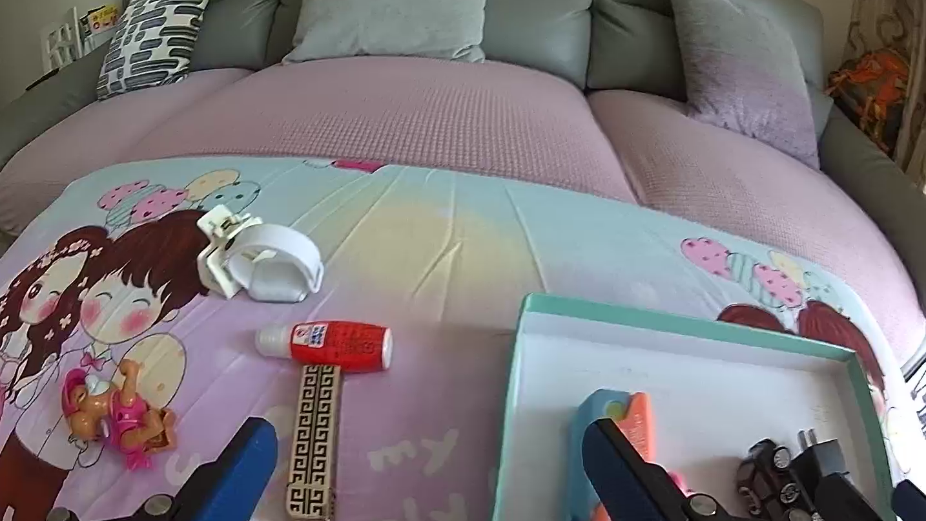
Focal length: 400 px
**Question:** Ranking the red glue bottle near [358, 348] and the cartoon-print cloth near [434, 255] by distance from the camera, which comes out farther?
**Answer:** the cartoon-print cloth

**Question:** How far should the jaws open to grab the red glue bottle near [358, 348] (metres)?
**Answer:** 0.023m

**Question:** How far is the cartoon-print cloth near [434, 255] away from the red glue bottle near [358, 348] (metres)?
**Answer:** 0.096m

